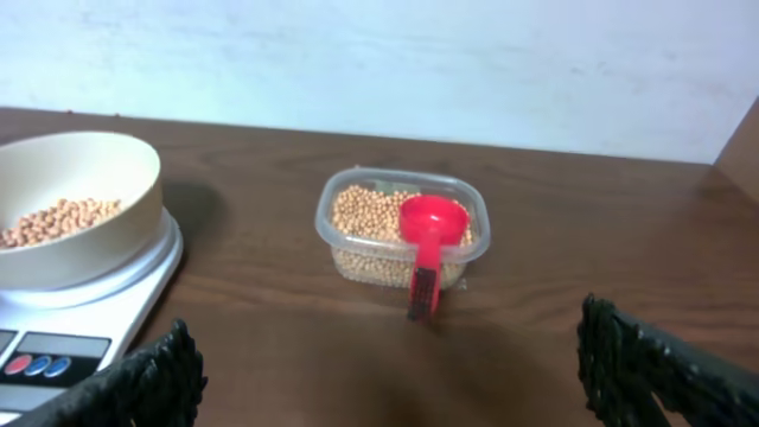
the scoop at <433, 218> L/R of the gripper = right
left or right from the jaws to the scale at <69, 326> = left
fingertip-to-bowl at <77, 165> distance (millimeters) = 416
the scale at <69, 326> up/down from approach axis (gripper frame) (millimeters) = down 134
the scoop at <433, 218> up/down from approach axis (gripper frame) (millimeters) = down 90
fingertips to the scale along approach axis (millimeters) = 160
